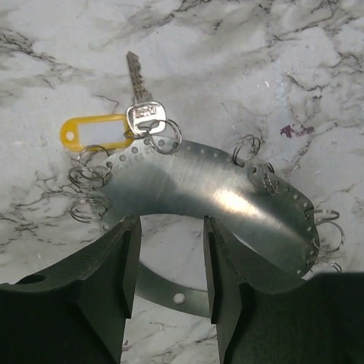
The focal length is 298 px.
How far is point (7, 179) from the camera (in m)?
0.193
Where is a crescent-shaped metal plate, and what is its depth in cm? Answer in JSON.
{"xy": [190, 186], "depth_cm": 20.7}
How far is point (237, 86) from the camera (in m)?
0.201
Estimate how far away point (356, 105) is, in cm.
21.2
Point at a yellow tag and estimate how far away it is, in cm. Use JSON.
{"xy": [95, 133], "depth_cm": 19.5}
